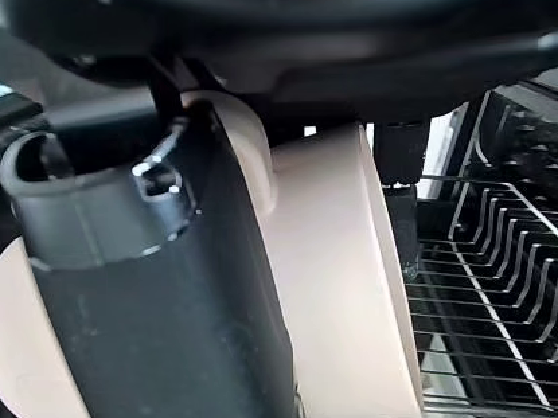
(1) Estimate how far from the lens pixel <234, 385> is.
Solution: 3 inches
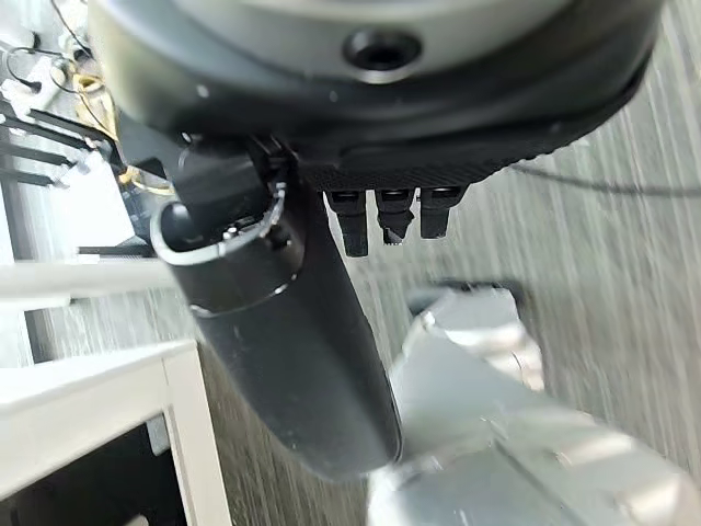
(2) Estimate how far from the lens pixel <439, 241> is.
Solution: 24 inches
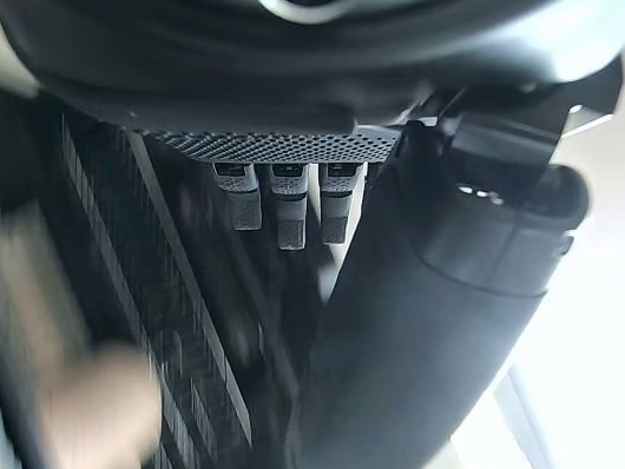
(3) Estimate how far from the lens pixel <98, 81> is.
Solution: 2 inches
